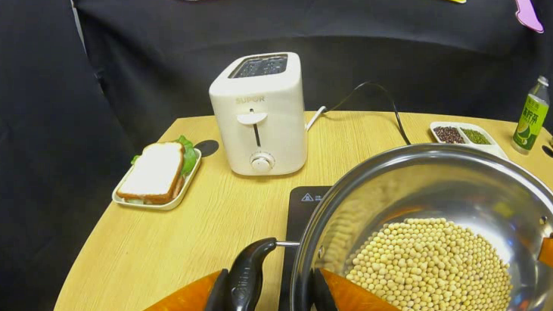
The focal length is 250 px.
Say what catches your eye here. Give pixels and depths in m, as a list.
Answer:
- round stainless-steel pot (439, 259): 0.157 m
- flat black induction cooktop (301, 214): 0.241 m

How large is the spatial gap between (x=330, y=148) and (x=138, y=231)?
339mm

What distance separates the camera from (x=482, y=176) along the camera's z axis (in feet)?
0.55

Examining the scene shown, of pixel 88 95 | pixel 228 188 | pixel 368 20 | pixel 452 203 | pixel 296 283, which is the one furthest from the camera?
pixel 88 95

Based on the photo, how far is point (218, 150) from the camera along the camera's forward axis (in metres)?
0.43

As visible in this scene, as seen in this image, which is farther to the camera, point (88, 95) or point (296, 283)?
point (88, 95)

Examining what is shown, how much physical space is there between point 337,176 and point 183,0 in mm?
552

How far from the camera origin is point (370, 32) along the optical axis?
463 millimetres

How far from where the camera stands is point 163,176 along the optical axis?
32.3cm

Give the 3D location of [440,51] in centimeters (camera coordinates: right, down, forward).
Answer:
(41.1, -31.1, 45.5)

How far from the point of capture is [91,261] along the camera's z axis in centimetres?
23.5

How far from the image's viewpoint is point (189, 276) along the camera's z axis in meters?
0.23

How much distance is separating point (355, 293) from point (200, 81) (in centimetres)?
58.7

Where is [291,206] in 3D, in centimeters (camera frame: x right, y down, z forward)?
(1.6, 6.1, 25.2)

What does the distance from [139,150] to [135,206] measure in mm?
426

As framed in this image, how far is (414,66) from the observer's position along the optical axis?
19.56 inches

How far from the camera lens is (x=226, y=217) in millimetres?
300

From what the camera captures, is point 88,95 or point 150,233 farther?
point 88,95
